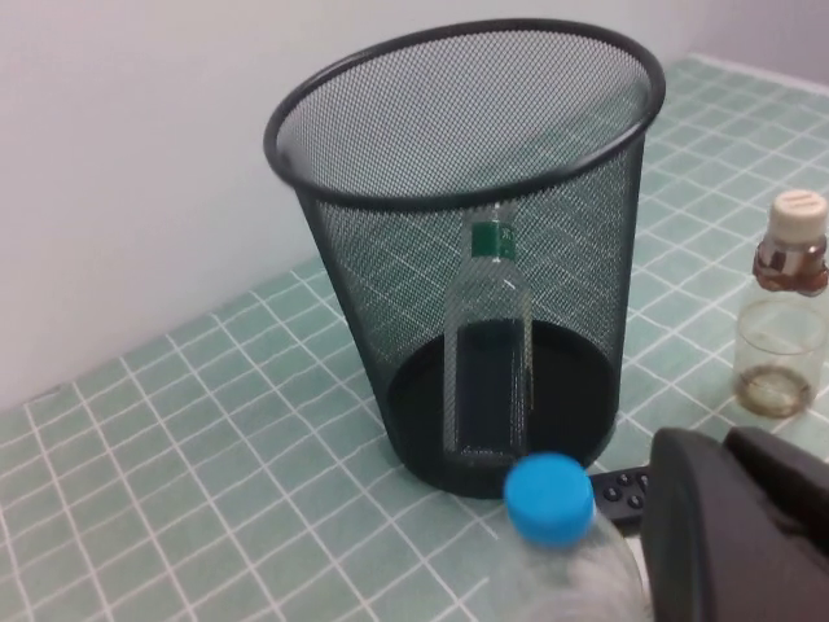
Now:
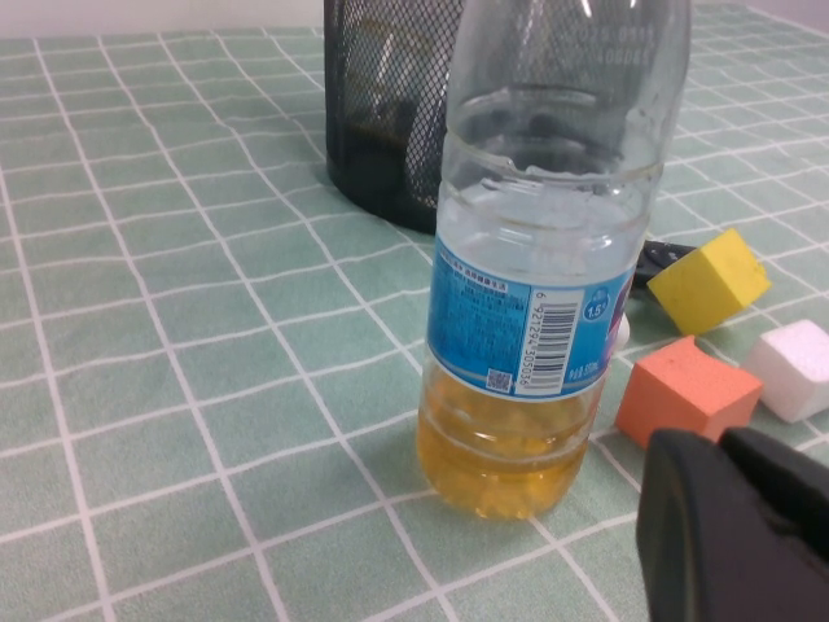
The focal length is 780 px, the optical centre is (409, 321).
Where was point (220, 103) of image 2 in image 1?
[288, 385]
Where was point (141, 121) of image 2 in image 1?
[236, 433]
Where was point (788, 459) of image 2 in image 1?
on the gripper
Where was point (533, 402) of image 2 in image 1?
out of view
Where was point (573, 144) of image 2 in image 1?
out of view
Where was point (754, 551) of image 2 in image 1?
on the gripper
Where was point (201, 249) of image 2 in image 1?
[325, 578]
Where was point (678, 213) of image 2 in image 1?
[680, 401]
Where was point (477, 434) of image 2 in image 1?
out of view
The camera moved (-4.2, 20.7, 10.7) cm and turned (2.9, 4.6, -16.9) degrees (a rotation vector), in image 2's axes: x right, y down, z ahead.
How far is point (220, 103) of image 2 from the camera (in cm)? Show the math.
Same point in image 1: (288, 385)
Lens distortion: small
Without the rotation = (288, 385) rotated by (-2.9, -4.6, 16.9) degrees = (204, 378)
Shift in y = 378 − 103 = 275 px
Pixels from centre = 378 − 321 = 57 px
Depth = (focal length × move down − pixels from centre × move ahead) ÷ shift = (780 × 20.7 − 57 × 10.7) ÷ 275 = (16146 − 609.9) ÷ 275 = 15536.1 ÷ 275 = 56.5 cm
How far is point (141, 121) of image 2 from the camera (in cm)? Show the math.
Same point in image 1: (236, 433)
Lens distortion: small
Without the rotation = (236, 433) rotated by (-2.9, -4.6, 16.9) degrees = (136, 410)
Shift in y = 410 − 121 = 289 px
Pixels from centre = 410 − 321 = 89 px
Depth = (focal length × move down − pixels from centre × move ahead) ÷ shift = (780 × 20.7 − 89 × 10.7) ÷ 289 = (16146 − 952.3) ÷ 289 = 15193.7 ÷ 289 = 52.6 cm
